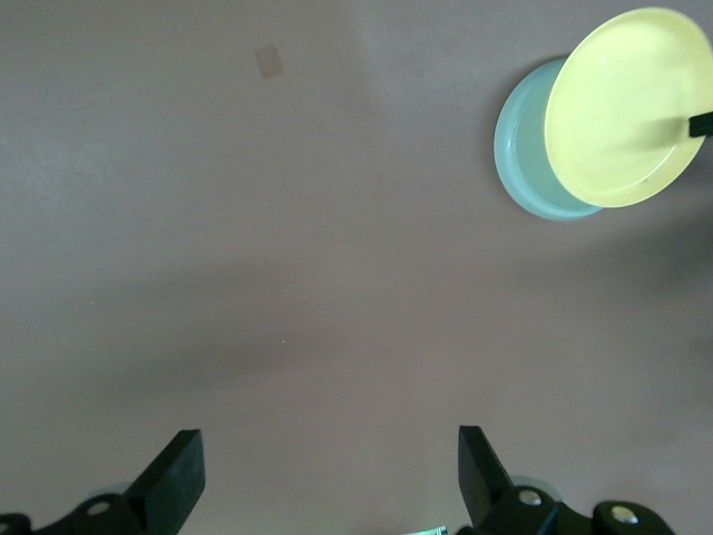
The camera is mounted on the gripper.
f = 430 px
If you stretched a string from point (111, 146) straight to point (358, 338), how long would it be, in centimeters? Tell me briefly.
The estimated distance from point (358, 338) to point (111, 146) is 35.1 centimeters.
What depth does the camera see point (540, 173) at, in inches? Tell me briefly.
In this image, the depth of point (540, 173) is roughly 17.7 inches.
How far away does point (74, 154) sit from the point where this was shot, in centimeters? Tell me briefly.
The camera sees point (74, 154) at a depth of 46.4 centimeters.
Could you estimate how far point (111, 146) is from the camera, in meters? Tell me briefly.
The distance between the lens and point (111, 146) is 0.464 meters.
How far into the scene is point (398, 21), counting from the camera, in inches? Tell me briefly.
Point (398, 21) lies at roughly 17.8 inches from the camera.
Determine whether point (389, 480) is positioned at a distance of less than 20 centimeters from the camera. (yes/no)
no
